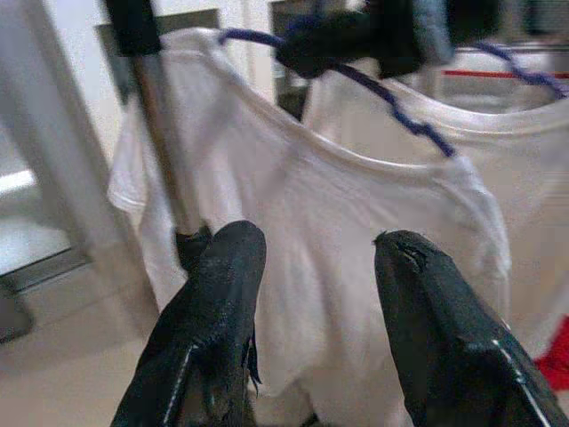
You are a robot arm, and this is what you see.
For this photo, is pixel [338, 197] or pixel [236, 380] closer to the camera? Pixel [236, 380].
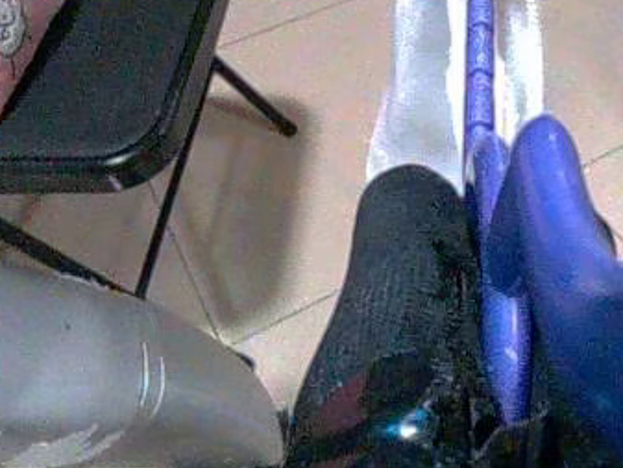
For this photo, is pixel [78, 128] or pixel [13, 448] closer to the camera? Pixel [13, 448].
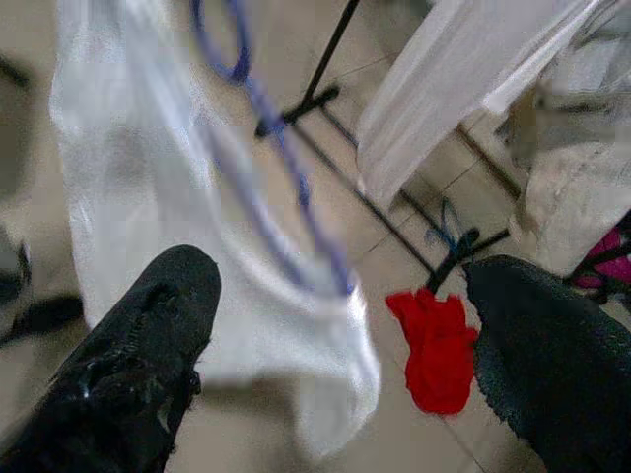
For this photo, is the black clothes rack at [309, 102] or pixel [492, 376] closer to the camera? Pixel [492, 376].
